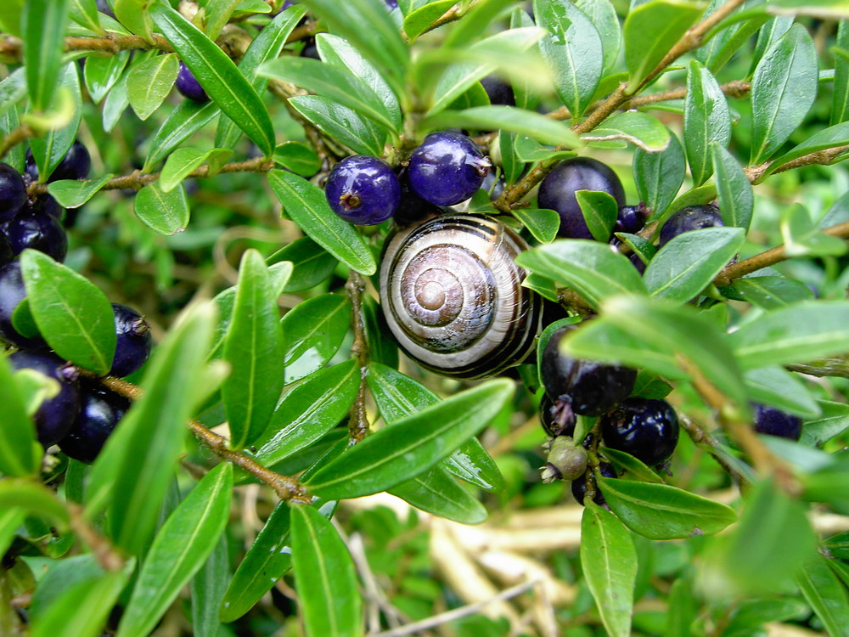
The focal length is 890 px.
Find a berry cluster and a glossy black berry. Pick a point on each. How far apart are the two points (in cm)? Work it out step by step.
Berry cluster: at (416, 183), depth ≈ 11.9 cm
Glossy black berry: at (60, 403), depth ≈ 9.9 cm
Difference across the image ≈ 4.8 cm
Depth difference = 11.9 - 9.9 = 2.0 cm
Distance = sqrt(difference across the image^2 + depth difference^2) = sqrt(4.8^2 + 2.0^2) = 5.2 cm
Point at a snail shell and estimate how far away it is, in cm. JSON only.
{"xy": [458, 295], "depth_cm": 12.8}
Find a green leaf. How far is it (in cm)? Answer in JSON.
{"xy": [153, 434], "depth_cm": 8.0}
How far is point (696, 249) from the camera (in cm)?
10.2
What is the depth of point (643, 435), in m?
0.114
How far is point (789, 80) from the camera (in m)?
0.120
